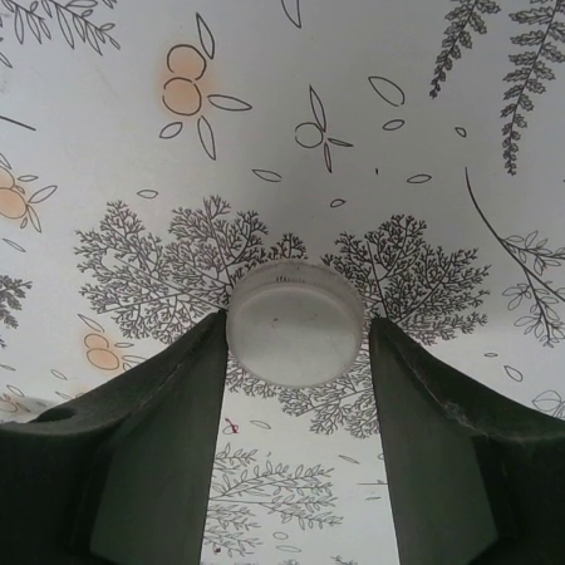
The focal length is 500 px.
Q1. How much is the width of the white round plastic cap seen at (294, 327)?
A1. 3.7 centimetres

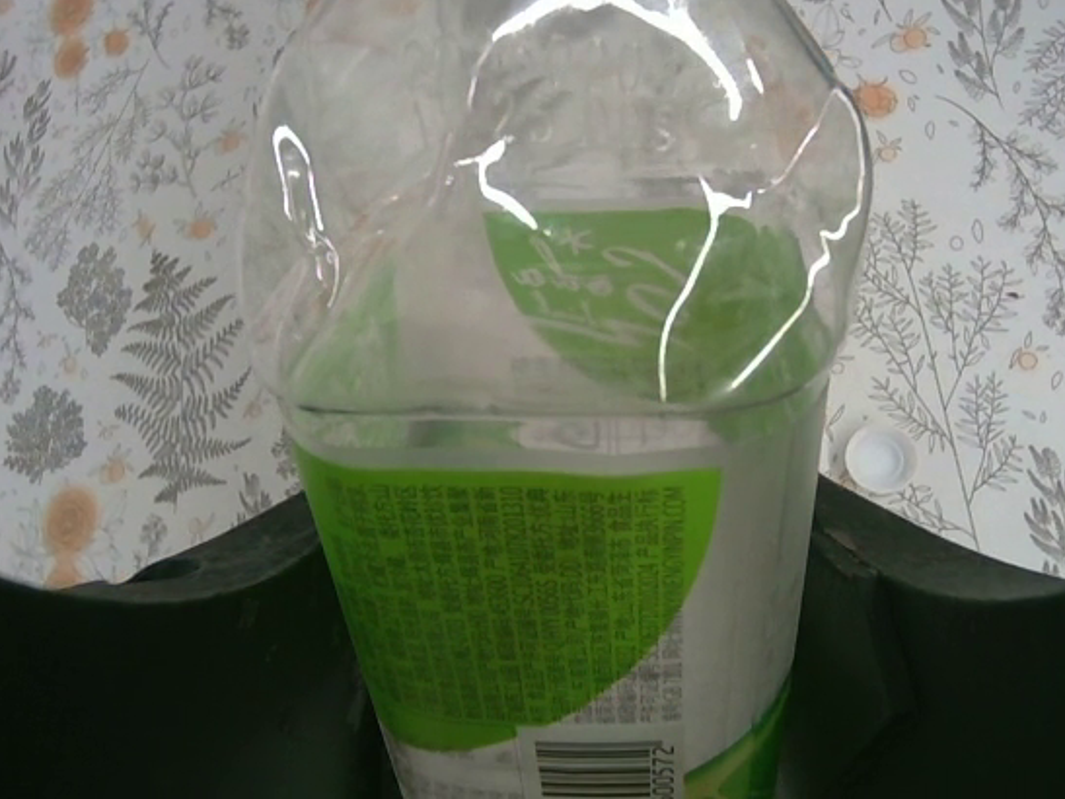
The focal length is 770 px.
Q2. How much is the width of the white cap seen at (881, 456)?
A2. 3.1 centimetres

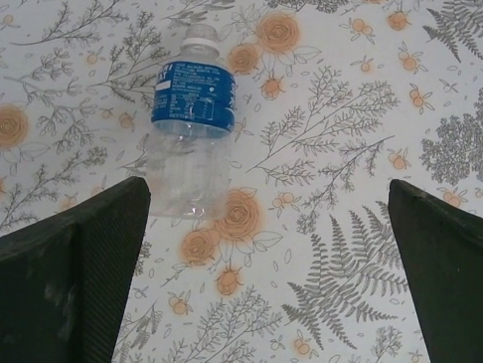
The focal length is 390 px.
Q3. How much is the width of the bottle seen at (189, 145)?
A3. 6.4 centimetres

